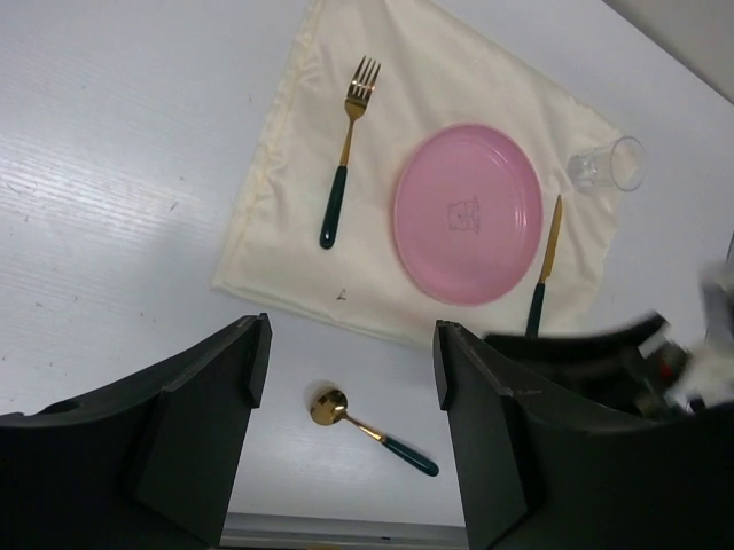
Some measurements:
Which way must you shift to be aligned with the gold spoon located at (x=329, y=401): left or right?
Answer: left
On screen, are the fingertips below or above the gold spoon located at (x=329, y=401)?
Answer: The fingertips appear above the gold spoon located at (x=329, y=401) in the picture.
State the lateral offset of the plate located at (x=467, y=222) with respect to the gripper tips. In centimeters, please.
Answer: Roughly 11.8 centimeters right for the plate located at (x=467, y=222).
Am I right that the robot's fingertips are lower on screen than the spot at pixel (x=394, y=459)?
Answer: No.
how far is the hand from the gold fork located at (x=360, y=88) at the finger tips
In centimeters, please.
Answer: My estimate: 36.5 centimeters.
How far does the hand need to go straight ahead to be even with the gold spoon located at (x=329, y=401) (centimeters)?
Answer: 11.4 centimeters in the pointing direction.
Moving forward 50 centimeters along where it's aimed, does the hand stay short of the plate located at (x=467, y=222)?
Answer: No
